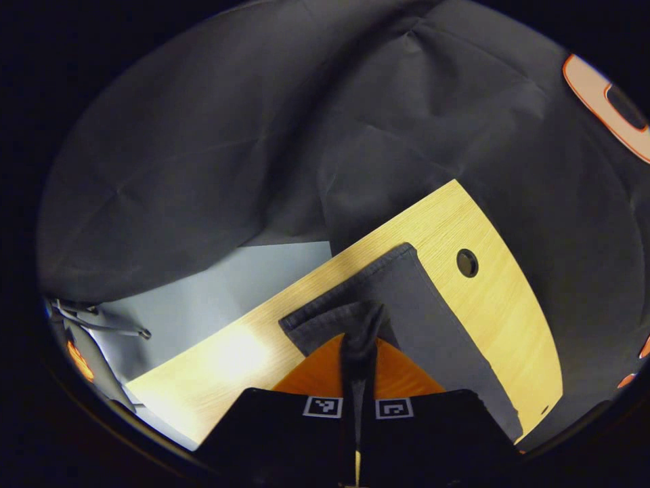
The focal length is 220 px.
Input: what is distance of the surface at <212, 177> to the camera
Tell me briefly.
Output: About 46.6cm from the camera.
Input: depth from camera for the jeans at pixel <427, 318>
Tell me briefly.
Output: Roughly 28.9cm from the viewpoint.
Input: Would you say the surface at <240, 346> or the surface at <431, 217> is farther from the camera? Tell me briefly.
Output: I'd go with the surface at <431, 217>.
Input: Distance of the surface at <490, 208> from the lens? Tell me briefly.
Output: About 36.8cm from the camera.
Input: What depth does the camera see the surface at <217, 352> at? Tell me briefly.
Output: Somewhere near 22.0cm.
